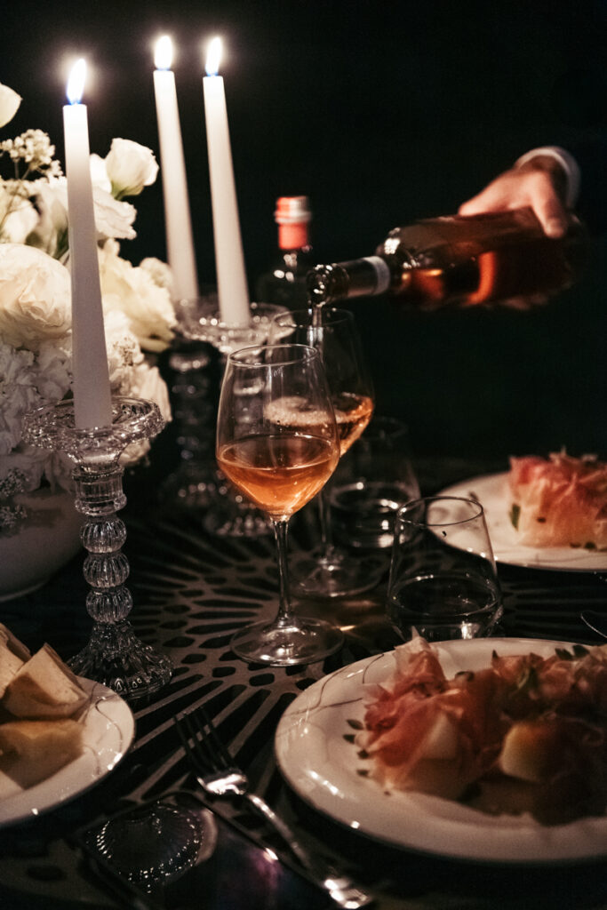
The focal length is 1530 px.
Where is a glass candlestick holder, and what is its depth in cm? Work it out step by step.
Position in the image: (105, 538)
Edges: (72, 403), (126, 697)
Span in pixels = √((126 − 72)² + (697 − 403)²) = 299 px
Actual span ≈ 20.5 cm
Depth = focal length × actual span / span in pixels = 1530 × 20.5 / 299 = 104.9 cm
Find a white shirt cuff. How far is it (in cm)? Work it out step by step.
Position in the image: (565, 165)
Edges: (531, 148), (579, 187)
Span in pixels = √((579 − 531)² + (187 − 148)²) = 62 px
Actual span ≈ 6.3 cm
Depth = focal length × actual span / span in pixels = 1530 × 6.3 / 62 = 155.5 cm
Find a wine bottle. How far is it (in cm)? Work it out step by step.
Position in the image: (458, 263)
Edges: (307, 279), (586, 247)
Span in pixels = √((586 − 307)² + (279 − 247)²) = 281 px
Actual span ≈ 24.4 cm
Depth = focal length × actual span / span in pixels = 1530 × 24.4 / 281 = 132.9 cm
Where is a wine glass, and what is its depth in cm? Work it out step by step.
Position in the image: (278, 472)
Edges: (273, 347), (290, 664)
Span in pixels = √((290 − 273)² + (664 − 347)²) = 317 px
Actual span ≈ 21.5 cm
Depth = focal length × actual span / span in pixels = 1530 × 21.5 / 317 = 103.8 cm
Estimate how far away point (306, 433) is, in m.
1.04
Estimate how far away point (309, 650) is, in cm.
107.3
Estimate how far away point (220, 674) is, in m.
1.05
